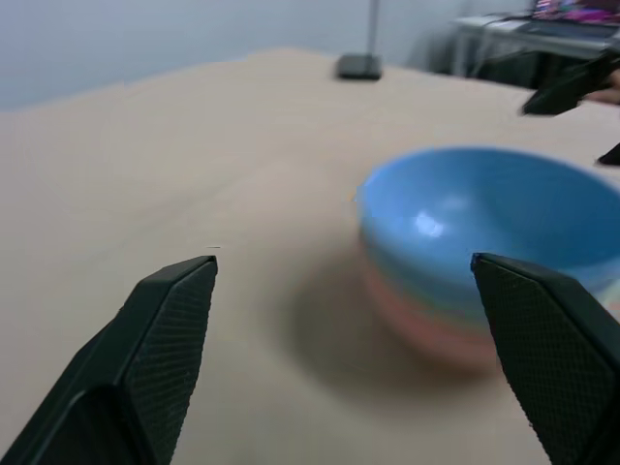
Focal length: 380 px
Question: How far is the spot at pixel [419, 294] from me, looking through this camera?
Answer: It's roughly 17.3cm from the lens.

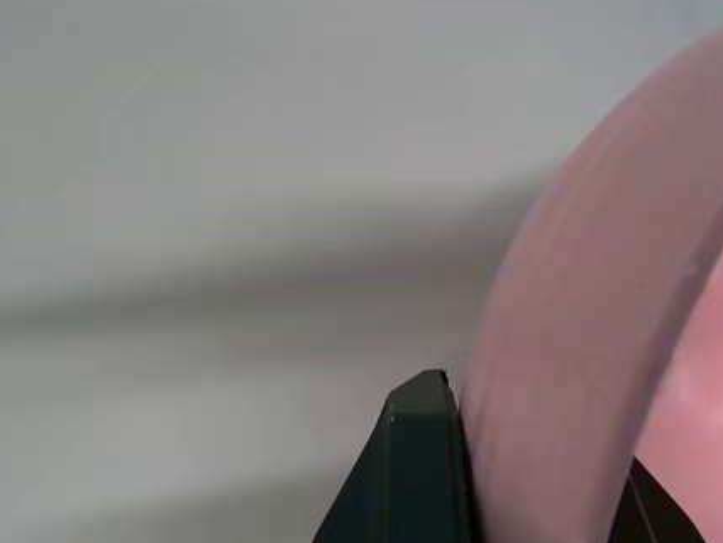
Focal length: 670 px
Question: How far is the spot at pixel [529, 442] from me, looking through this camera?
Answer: It's roughly 6.2cm from the lens.

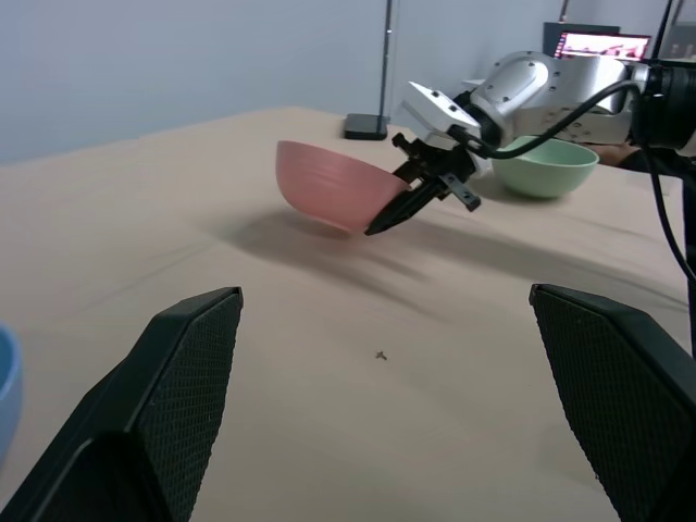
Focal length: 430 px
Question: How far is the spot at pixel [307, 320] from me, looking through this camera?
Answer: It's roughly 31.2cm from the lens.

